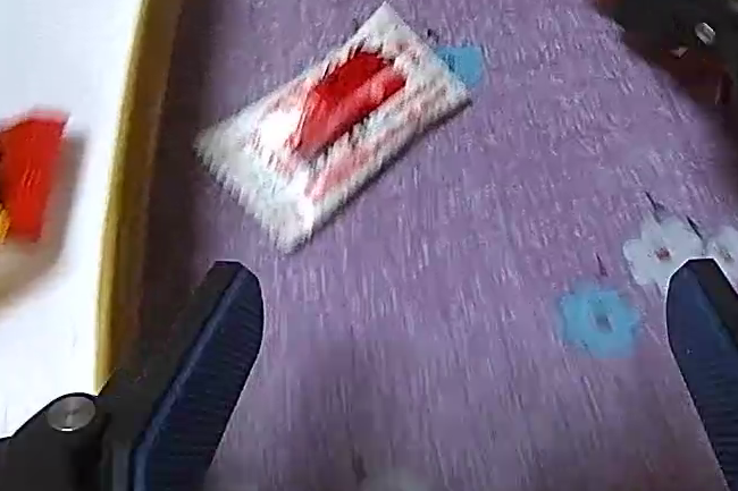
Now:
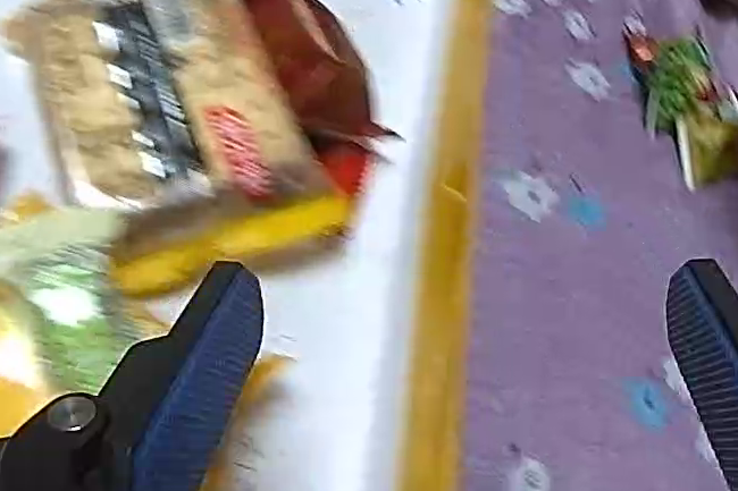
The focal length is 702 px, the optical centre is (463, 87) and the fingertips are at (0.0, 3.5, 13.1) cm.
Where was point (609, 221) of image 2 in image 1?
[493, 69]
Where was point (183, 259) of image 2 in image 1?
out of view
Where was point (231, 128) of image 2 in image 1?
out of view
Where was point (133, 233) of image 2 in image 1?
out of view
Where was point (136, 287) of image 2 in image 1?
out of view
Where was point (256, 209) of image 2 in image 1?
out of view
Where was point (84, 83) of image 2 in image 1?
out of view
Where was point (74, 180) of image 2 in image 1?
out of view
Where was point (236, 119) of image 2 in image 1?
out of view
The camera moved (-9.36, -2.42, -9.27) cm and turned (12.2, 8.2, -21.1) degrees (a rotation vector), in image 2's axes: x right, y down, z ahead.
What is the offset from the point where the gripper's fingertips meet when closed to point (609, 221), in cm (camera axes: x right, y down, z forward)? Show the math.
Match in image 1: (493, 69)
Lens distortion: small
With the camera's turn undone = (493, 69) rotated by (-12.2, -8.2, 21.1) degrees = (371, 211)
Shift in x = 371 − 609 = -238 px
Pixels from centre = 371 − 463 = -92 px
Depth = (focal length × move right − pixels from centre × move ahead) / shift = (702 × (-9.36) − (-92) × (-9.27)) / (-238) = (-6570.72 − 852.84) / (-238) = -7423.56 / (-238) = 31.2 cm
Right of the camera ≈ 6.7 cm
Down from the camera ≈ 6.2 cm
From the fingertips = (right, down, depth) − fingertips = (6.7, 6.2, 31.2) − (0.0, 3.5, 13.1) = (6.7, 2.7, 18.1) cm
Between the fingers? no
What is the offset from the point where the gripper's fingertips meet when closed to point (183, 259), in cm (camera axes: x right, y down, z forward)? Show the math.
Match in image 1: out of view, so can't triangulate
Depth by eye ≈ 17.0 cm
Right of the camera ≈ -7.4 cm
Down from the camera ≈ 4.5 cm
From the fingertips = (right, down, depth) − fingertips = (-7.4, 4.5, 17.0) − (0.0, 3.5, 13.1) = (-7.4, 1.0, 3.9) cm
Between the fingers? no
